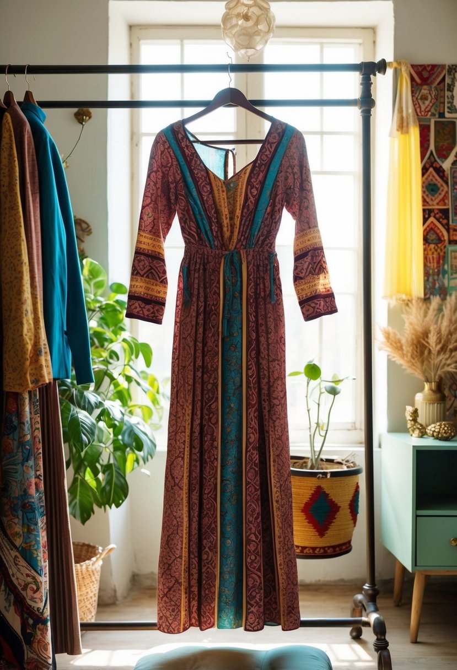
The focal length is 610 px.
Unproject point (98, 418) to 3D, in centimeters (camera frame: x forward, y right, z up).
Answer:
(216, -46, -30)

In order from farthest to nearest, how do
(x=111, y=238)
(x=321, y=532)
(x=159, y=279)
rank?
(x=111, y=238)
(x=321, y=532)
(x=159, y=279)

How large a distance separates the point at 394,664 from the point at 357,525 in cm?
72

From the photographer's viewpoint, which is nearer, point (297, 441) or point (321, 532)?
point (321, 532)

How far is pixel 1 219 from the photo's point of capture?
4.81 ft

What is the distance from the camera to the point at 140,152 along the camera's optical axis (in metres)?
2.96

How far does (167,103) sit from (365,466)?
1.27 m

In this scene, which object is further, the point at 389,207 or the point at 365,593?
the point at 389,207

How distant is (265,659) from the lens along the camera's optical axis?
1.71 metres

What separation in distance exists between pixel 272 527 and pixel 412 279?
1.30 m

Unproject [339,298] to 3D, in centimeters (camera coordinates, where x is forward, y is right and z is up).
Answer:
(295, 54, 17)

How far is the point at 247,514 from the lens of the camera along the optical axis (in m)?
1.68

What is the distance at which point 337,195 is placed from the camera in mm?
2955

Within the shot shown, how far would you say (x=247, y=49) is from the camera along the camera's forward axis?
2086 mm

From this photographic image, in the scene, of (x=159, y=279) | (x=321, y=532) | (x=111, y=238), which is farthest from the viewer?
(x=111, y=238)

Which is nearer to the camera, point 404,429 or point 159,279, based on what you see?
point 159,279

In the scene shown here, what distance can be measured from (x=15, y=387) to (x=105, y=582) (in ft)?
4.87

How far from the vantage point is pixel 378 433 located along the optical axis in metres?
2.79

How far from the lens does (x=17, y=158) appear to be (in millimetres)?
1524

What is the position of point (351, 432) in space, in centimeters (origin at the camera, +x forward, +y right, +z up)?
(293, 59, -47)

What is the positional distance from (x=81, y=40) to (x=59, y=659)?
2.43 m

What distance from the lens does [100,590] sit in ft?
8.48

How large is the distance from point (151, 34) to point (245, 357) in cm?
195
